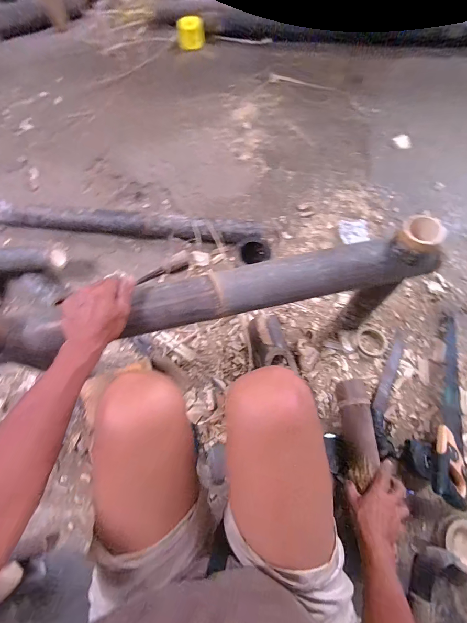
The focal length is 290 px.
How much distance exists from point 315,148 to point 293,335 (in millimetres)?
740

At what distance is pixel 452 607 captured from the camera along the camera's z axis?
57.1 cm

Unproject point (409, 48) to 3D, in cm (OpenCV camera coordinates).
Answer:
(60.2, -90.0, 100.9)

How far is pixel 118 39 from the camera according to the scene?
4.021 feet

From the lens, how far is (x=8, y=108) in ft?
3.391

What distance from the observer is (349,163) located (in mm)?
1029

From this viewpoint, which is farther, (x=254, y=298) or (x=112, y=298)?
(x=254, y=298)

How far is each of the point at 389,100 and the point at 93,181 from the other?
1068 mm

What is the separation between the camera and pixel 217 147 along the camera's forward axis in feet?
3.377

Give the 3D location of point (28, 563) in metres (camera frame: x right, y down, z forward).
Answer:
(-0.428, 0.526, 0.614)

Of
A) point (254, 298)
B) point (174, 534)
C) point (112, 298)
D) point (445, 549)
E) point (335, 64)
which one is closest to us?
point (174, 534)

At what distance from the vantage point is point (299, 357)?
768 millimetres

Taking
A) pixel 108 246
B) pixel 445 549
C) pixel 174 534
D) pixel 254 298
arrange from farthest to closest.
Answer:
pixel 108 246
pixel 445 549
pixel 254 298
pixel 174 534

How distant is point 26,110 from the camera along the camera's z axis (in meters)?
1.039

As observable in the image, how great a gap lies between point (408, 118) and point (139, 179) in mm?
974

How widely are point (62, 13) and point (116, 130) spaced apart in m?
0.535

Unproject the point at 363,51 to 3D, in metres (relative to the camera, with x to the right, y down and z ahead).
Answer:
(0.466, -0.933, 1.054)

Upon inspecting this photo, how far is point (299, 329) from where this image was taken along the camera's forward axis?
31.46 inches

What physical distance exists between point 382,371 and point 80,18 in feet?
5.732

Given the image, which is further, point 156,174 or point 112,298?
point 156,174

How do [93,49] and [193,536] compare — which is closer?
[193,536]

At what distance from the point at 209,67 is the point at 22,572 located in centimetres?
176.6

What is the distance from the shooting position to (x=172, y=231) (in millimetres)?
860
